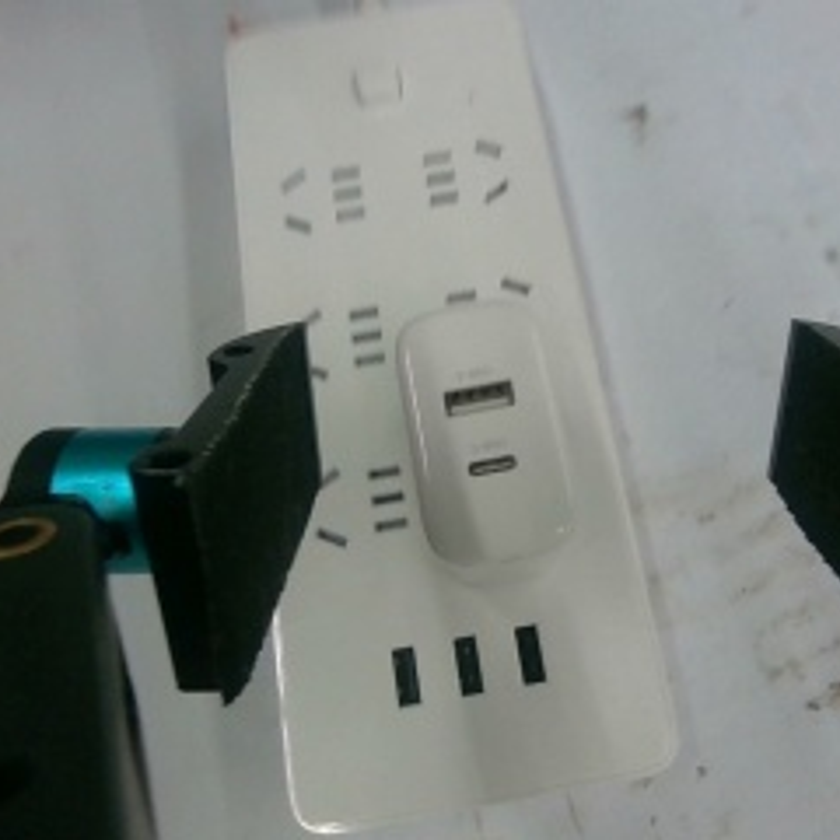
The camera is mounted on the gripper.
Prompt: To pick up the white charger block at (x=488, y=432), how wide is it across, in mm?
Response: Probably around 35 mm.

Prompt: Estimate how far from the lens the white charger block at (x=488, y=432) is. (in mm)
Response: Close to 182 mm.

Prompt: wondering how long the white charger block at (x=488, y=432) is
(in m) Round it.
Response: I'd put the white charger block at (x=488, y=432) at 0.06 m.

